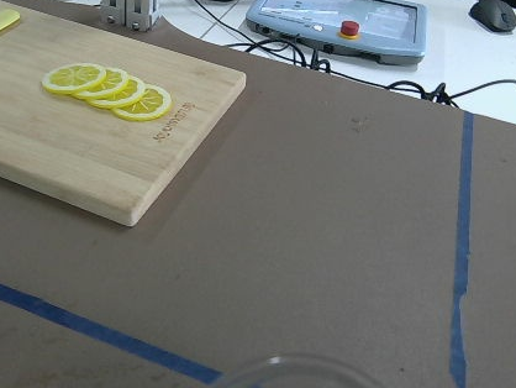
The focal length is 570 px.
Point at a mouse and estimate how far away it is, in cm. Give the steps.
Location: (493, 14)
Edge pixels: (477, 1), (514, 28)
Span in the image = sqrt((514 - 477)^2 + (28 - 1)^2) = 46 px
Actual span ≈ 9.1 cm
Distance from the camera = focal length * actual span / span in the image = 570 * 9.1 / 46 = 112.8 cm
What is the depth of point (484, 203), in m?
0.495
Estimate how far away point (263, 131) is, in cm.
54.5
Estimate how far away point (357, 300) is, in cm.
39.2
